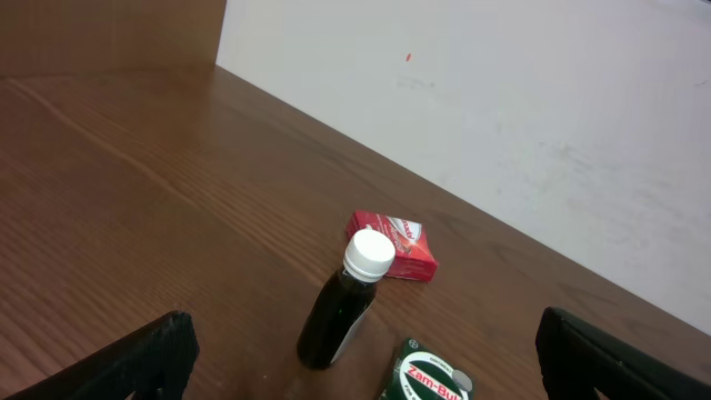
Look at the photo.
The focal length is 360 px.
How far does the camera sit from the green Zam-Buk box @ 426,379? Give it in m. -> 0.263 meters
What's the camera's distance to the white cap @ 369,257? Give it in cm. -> 21.7 centimeters
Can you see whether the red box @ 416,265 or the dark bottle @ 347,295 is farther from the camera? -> The red box
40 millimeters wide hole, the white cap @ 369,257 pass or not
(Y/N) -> Y
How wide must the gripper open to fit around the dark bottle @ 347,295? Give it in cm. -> 3.1 centimeters
